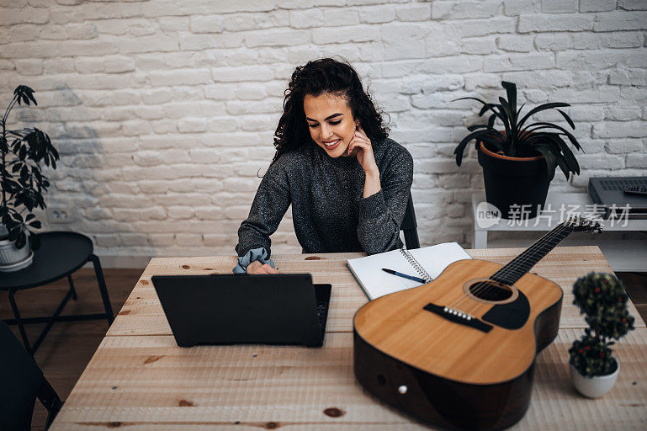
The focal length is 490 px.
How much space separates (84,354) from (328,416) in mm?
1637

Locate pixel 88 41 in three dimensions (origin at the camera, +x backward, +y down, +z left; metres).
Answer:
(-2.31, -0.82, 1.10)

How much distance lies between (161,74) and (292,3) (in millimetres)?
714

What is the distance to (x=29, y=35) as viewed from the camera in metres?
2.31

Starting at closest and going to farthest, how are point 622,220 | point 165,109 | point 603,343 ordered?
point 603,343
point 622,220
point 165,109

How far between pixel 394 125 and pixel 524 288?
1.37m

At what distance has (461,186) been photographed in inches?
96.1

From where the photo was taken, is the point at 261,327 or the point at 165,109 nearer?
the point at 261,327

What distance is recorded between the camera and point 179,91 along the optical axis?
93.5 inches

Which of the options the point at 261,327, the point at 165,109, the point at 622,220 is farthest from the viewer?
the point at 165,109

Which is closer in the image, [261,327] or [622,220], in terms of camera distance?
[261,327]

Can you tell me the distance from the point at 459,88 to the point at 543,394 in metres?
1.58

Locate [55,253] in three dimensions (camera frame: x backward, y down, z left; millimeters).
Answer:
(-2128, 165, 1155)

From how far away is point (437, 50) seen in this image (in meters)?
2.17

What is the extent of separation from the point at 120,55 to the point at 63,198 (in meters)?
0.89

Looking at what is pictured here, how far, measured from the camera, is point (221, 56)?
228 cm

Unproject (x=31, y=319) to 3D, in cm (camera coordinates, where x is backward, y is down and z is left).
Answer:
(-230, 49, 136)

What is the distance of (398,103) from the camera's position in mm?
2281

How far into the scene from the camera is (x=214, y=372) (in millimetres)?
1076

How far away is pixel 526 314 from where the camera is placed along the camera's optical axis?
101 cm

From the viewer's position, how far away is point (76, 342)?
2252 millimetres

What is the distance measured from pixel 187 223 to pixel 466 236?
4.94 ft
